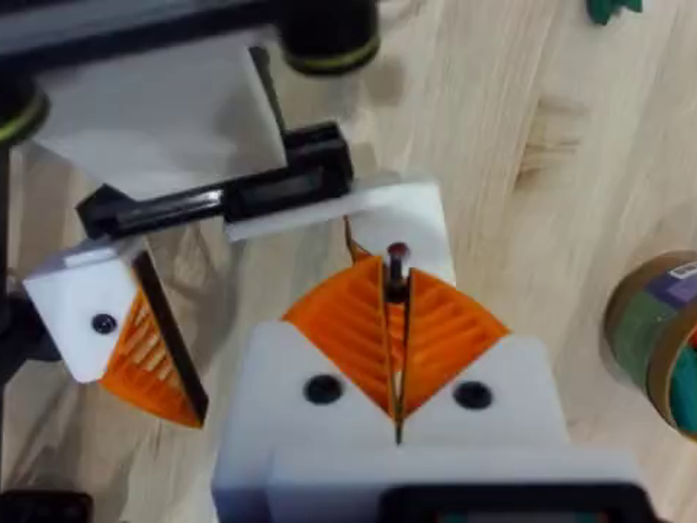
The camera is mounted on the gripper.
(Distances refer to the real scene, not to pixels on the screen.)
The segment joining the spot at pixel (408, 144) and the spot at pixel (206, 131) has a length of 263 millimeters.
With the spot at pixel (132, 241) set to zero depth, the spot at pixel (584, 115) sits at 175 millimeters.
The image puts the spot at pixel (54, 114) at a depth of 122 millimeters.
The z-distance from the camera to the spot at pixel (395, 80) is 380 millimeters.
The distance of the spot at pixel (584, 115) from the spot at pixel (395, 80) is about 156 millimeters.
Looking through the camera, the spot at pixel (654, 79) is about 405 millimeters away.
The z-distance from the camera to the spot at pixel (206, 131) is 154 millimeters.
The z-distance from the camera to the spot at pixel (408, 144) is 397 millimeters.
